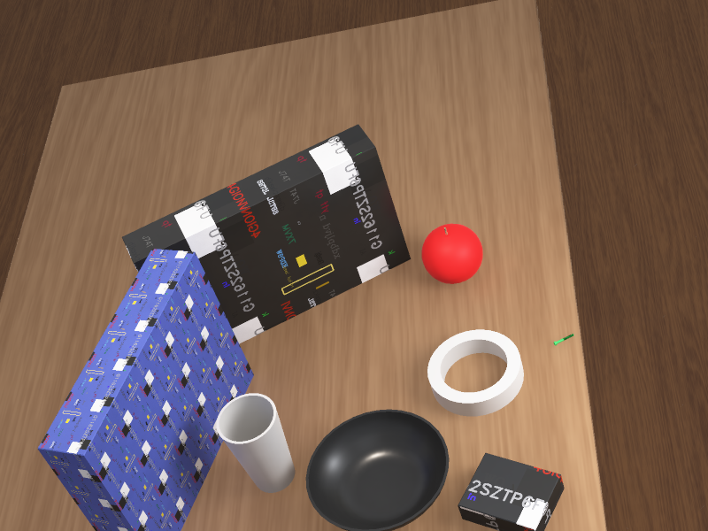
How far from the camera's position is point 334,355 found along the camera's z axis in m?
1.547

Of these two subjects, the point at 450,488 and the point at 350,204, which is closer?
the point at 450,488

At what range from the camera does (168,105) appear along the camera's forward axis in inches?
78.15

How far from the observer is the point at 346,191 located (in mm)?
1519

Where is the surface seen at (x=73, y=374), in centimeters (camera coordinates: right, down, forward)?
(-35.1, 13.7, 163.4)

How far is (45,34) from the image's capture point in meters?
3.922

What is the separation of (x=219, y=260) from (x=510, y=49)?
608 mm

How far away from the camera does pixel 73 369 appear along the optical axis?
164.1cm

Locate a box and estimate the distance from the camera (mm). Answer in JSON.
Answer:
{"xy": [288, 233], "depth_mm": 1522}

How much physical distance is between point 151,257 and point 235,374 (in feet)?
0.607

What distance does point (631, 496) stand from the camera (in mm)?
2323

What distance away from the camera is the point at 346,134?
152.3 cm

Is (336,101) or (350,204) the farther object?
(336,101)

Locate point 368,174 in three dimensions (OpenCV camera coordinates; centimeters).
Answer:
(1.7, -10.6, 151.7)

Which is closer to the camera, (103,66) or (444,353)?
(444,353)

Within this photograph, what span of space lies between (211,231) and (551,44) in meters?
1.985

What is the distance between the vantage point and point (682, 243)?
2.707 metres

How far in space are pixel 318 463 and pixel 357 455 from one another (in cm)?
4.8
